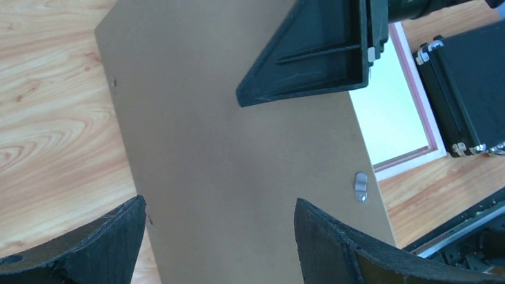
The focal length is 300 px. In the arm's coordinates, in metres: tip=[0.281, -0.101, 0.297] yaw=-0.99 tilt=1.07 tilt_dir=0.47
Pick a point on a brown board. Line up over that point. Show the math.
Brown board: pixel (227, 160)
Spot straight below the gripper: (183, 211)
Error right in the image ≈ 0.030 m
Error up in the image ≈ 0.044 m
Image right, in the arm's axes = (cos(yaw), sin(yaw)) = (cos(-0.99), sin(-0.99)) = (0.549, -0.836)
Image up, in the arm's axes = (-sin(yaw), cos(yaw)) = (0.836, 0.549)
Move = error right · image right + error up · image up = 0.030 · (0.549, -0.836) + 0.044 · (0.836, 0.549) = (0.053, -0.001) m
Goal = tip + move = (0.281, -0.101) + (0.053, -0.001) = (0.334, -0.102) m
Distance to move = √(0.053² + (-0.001)²) = 0.053 m
Already lined up (within 0.02 m)? 0.053 ≥ 0.02, so no
